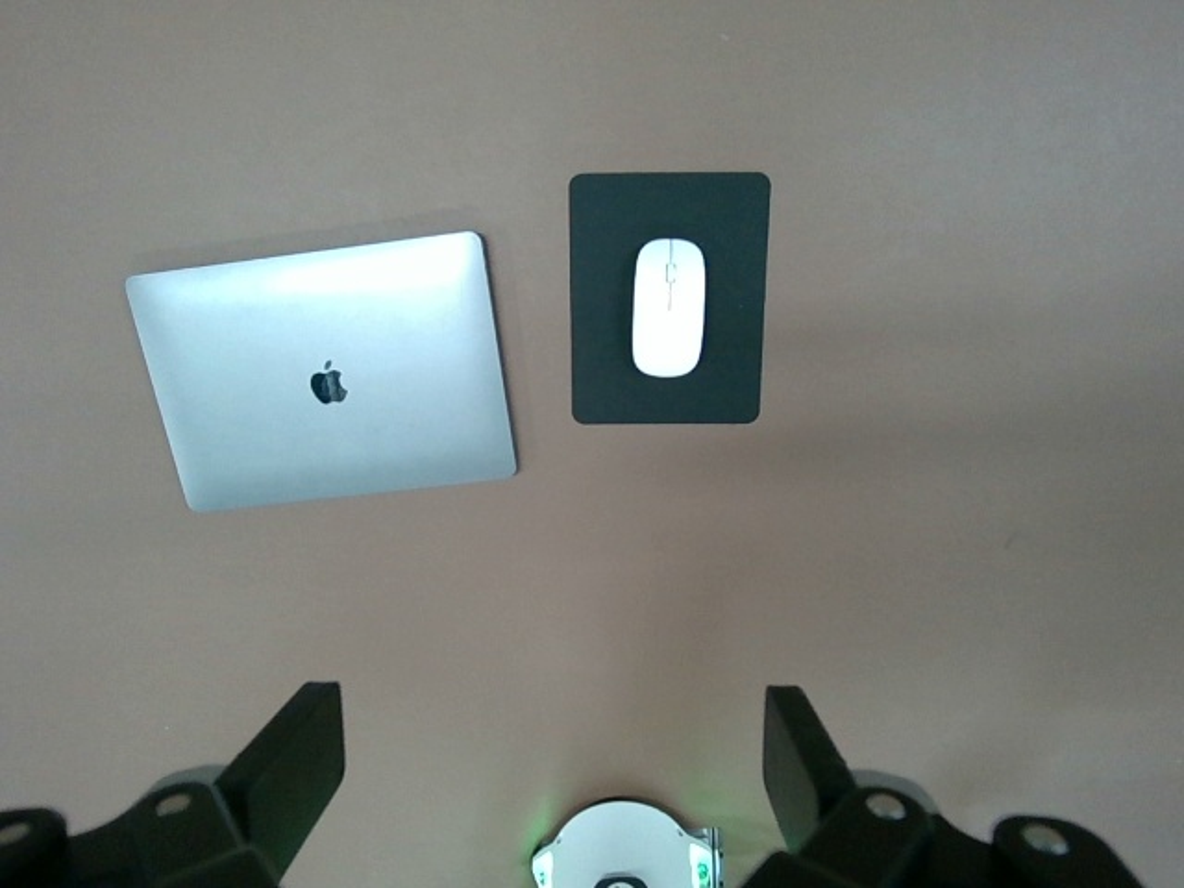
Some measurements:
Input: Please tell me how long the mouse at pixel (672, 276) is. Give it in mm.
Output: Best guess, 112mm.
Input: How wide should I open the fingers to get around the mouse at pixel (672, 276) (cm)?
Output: The mouse at pixel (672, 276): about 5.8cm.
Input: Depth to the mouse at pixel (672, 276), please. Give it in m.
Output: 0.582m from the camera.
